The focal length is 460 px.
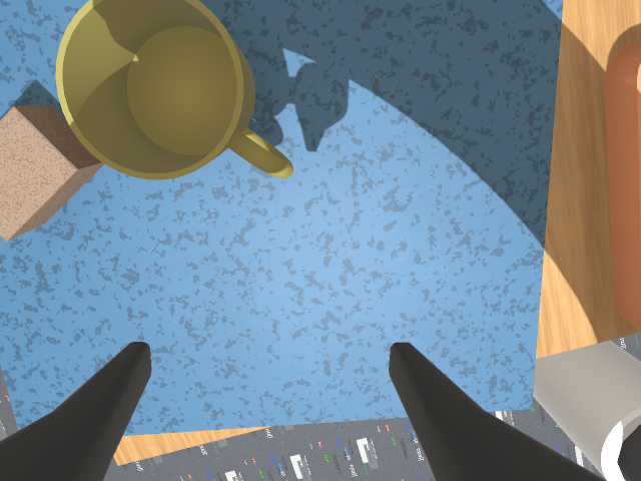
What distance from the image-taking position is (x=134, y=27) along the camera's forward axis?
245 millimetres

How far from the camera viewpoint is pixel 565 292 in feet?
1.155

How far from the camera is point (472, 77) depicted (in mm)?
305

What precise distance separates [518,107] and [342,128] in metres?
0.114

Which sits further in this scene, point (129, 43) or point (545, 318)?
point (545, 318)

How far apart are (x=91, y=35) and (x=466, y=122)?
22.7 centimetres

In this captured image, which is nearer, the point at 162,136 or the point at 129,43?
the point at 129,43

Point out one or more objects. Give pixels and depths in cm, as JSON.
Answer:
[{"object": "box", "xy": [23, 170], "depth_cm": 25.0}, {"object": "mug", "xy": [158, 89], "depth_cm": 28.6}]

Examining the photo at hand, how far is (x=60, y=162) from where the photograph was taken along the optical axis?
25.0 centimetres

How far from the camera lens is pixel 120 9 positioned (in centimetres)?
21.1

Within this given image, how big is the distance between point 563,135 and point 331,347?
21.4 cm

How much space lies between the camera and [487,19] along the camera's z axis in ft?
0.972

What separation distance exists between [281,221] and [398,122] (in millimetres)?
101

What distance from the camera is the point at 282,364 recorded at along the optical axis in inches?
13.78

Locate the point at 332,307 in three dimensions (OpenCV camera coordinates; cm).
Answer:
(0.8, 4.9, 34.0)

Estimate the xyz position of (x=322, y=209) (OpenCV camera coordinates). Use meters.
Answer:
(0.000, -0.021, 0.320)

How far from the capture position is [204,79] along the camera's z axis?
0.942ft

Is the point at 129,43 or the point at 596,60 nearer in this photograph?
the point at 129,43
